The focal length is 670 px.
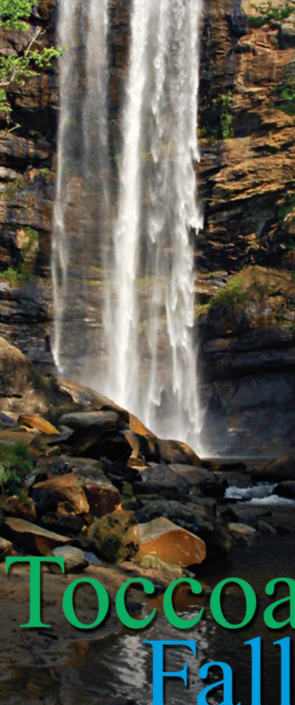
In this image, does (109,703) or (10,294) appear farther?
(10,294)

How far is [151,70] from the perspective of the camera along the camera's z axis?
34.1 metres

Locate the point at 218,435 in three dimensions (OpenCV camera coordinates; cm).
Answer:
(310, 364, 2947)

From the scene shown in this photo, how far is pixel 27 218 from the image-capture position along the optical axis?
32.0 metres

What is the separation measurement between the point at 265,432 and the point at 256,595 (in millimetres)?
21766

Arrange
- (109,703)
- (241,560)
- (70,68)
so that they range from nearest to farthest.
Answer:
(109,703) < (241,560) < (70,68)

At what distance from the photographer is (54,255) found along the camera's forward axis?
32359 millimetres

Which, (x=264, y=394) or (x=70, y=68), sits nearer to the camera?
(x=264, y=394)

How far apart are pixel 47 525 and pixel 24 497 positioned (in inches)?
21.0

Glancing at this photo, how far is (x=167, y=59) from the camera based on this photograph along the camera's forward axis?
33.8 m

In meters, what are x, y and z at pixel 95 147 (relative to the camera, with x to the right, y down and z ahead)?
(-2.65, -10.43, 34.05)

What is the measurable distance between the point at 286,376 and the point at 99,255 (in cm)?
1090

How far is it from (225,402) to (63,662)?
2520 cm

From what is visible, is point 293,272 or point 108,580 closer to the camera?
point 108,580

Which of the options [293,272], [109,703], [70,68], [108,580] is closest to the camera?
[109,703]

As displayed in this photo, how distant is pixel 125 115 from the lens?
34103mm

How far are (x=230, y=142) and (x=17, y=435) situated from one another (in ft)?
81.8

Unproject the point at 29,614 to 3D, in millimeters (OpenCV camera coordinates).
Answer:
(-959, 2134, 5406)

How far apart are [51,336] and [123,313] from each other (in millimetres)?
3666

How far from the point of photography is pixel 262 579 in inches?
301

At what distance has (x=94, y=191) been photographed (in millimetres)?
33640

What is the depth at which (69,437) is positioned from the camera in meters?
12.6

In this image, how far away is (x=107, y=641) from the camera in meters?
5.37
